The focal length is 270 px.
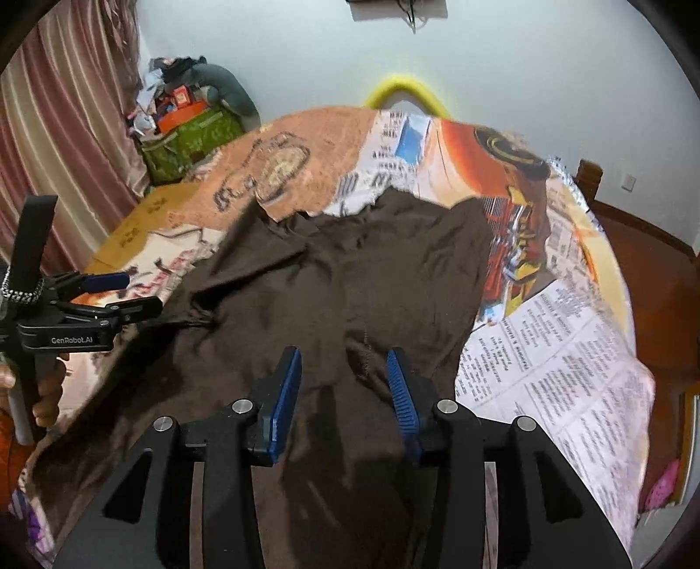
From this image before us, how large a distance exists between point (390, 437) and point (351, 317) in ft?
0.290

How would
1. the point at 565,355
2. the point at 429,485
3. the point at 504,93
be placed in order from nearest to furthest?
the point at 429,485, the point at 565,355, the point at 504,93

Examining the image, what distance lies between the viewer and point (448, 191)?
34.6 centimetres

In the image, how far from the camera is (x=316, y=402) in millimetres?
150

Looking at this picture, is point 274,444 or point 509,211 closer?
point 274,444

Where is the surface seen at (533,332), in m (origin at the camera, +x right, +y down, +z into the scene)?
(0.135, 0.029, 0.154)

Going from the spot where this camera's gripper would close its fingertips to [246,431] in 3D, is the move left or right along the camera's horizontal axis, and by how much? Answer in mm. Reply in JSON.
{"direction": "left", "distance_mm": 29}

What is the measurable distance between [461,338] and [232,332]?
16.2 centimetres

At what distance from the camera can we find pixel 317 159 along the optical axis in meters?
0.436

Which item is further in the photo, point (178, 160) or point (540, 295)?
point (178, 160)

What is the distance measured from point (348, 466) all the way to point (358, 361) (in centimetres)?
6.5

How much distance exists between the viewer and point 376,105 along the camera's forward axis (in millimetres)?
1074

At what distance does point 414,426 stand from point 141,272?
0.506 meters

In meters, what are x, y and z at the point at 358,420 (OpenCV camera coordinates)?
(0.009, 0.072, 0.138)

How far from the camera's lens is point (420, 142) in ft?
1.406

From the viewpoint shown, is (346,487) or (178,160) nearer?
(346,487)

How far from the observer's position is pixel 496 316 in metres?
0.168

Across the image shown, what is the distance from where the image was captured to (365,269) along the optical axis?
0.216 m

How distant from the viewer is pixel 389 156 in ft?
1.332

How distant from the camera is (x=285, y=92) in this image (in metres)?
1.163

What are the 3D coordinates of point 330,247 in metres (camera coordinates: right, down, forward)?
(-0.010, -0.040, 0.247)

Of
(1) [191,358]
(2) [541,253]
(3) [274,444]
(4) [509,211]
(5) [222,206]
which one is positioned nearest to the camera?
(3) [274,444]

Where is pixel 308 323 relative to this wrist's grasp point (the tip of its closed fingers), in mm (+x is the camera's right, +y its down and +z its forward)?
(-25, -13, 61)

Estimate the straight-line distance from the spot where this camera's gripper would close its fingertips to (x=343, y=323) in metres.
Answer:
0.059

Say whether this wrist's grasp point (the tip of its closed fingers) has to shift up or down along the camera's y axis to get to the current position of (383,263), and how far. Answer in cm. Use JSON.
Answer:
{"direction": "up", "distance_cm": 5.8}

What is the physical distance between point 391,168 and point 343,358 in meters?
0.308

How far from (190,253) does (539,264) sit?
0.505 m
